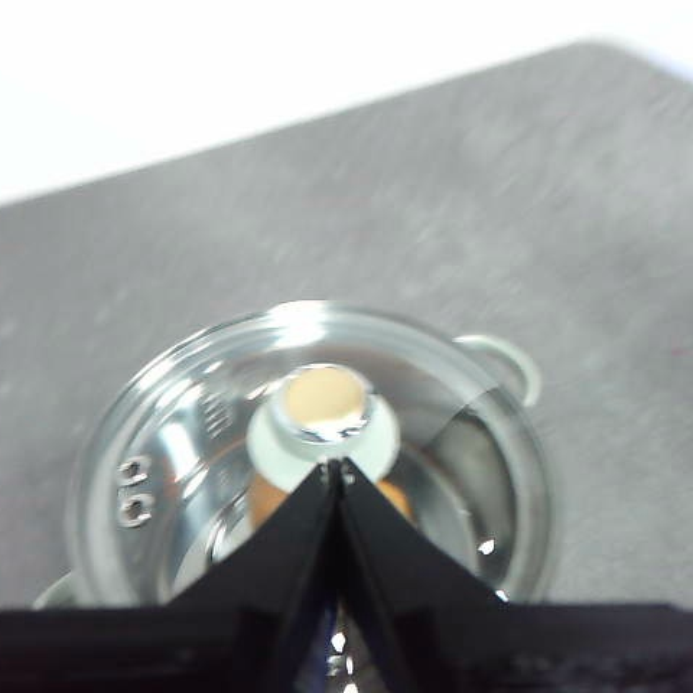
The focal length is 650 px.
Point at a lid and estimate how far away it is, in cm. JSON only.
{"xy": [217, 429], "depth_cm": 40.0}
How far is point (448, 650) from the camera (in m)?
0.052
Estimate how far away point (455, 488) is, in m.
0.422
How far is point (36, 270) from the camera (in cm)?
65.1
